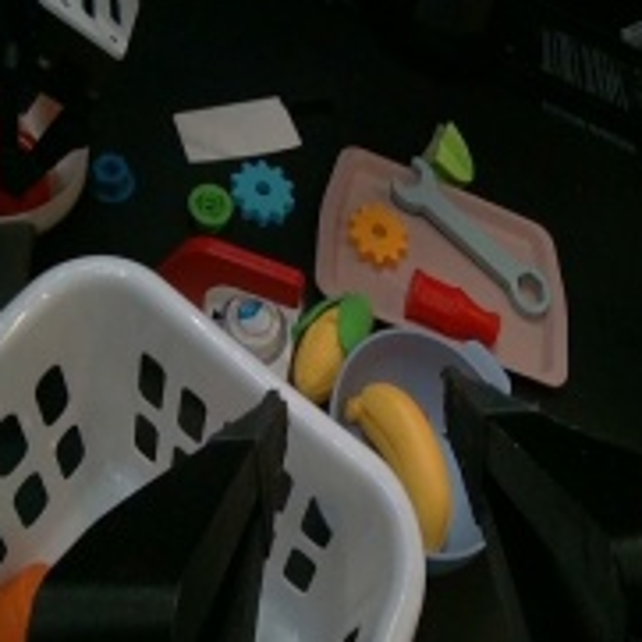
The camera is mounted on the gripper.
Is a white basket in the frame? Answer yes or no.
Yes.
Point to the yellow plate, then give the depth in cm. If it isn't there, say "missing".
missing
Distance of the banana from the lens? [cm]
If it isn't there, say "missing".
34.7cm.
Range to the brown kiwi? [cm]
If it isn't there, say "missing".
missing
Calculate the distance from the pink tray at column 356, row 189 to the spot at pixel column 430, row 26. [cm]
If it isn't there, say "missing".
22.8cm.
